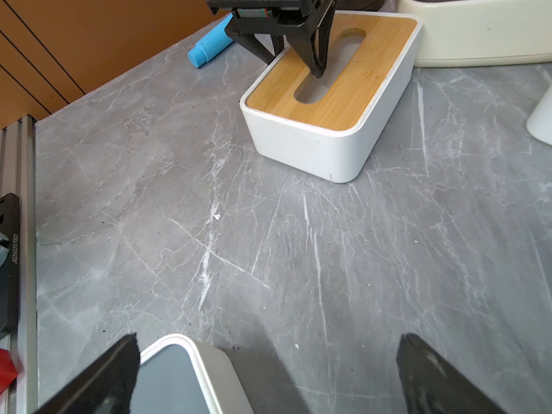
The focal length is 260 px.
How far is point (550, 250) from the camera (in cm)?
19.3
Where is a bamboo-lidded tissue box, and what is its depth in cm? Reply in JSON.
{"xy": [314, 121], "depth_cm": 23.2}
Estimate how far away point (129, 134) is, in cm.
39.1
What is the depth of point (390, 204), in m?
0.24
